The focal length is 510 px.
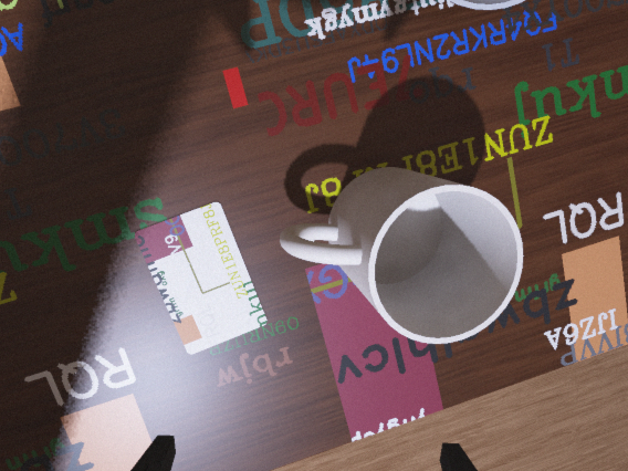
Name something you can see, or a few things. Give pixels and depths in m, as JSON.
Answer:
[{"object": "card", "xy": [201, 276], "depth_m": 0.313}, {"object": "mug", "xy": [421, 254], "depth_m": 0.334}]

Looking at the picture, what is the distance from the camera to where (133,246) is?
0.990 feet

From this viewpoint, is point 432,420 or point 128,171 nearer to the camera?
point 128,171

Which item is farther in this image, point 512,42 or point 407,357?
point 407,357

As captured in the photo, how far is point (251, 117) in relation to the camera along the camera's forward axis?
298mm

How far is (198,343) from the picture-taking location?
32.2 centimetres

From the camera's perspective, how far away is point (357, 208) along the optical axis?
0.905 feet

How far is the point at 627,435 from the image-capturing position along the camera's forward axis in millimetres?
1531

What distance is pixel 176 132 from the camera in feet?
0.96

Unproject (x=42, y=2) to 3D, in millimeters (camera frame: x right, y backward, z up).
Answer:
(-144, -265, 123)

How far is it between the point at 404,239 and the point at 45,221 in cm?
21.6

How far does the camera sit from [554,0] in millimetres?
317

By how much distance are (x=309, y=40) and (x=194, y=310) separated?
0.18m

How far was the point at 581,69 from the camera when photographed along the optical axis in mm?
331

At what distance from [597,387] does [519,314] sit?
1.35 metres

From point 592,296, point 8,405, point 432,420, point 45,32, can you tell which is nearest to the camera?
point 45,32

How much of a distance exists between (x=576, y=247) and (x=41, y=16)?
365mm

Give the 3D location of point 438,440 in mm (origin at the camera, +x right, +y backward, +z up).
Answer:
(341, -1407, -562)
